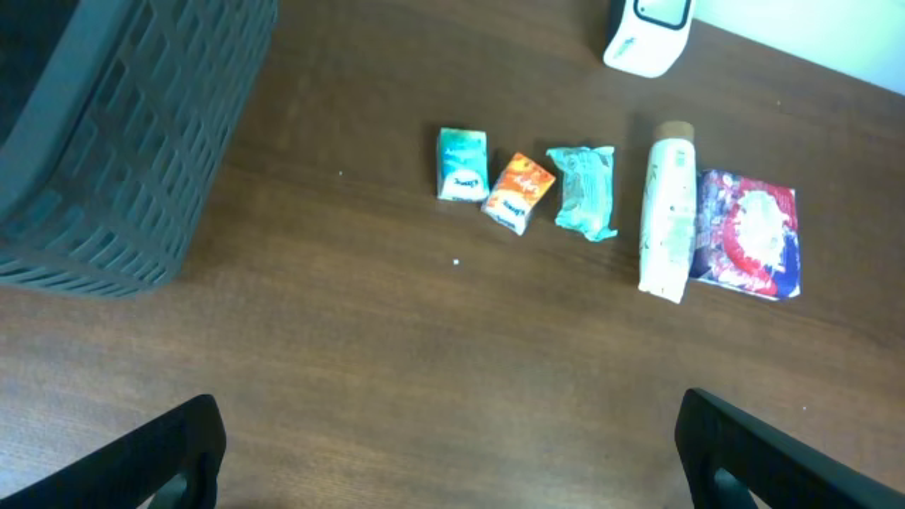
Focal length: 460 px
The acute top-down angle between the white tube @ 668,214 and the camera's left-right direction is 82 deg.
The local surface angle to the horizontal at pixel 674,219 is 10 deg.
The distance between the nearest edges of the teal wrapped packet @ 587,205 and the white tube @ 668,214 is 4 centimeters.
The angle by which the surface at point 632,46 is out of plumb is 5 deg.
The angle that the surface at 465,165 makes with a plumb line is 88 deg.
